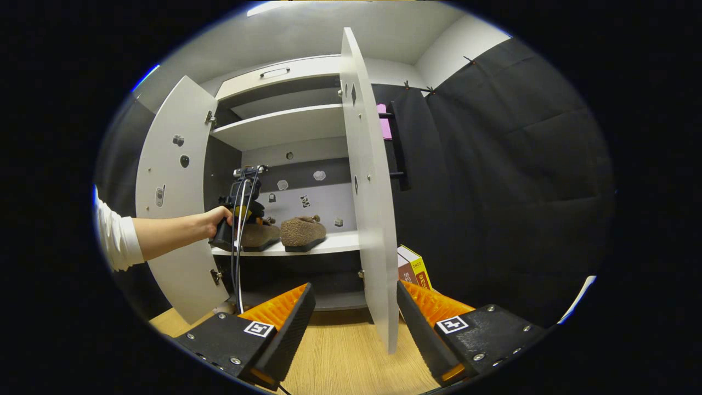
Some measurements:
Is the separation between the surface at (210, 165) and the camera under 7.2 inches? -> no
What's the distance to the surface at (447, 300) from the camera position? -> About 3.6 inches from the camera.
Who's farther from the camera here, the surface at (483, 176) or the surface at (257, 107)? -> It would be the surface at (483, 176).
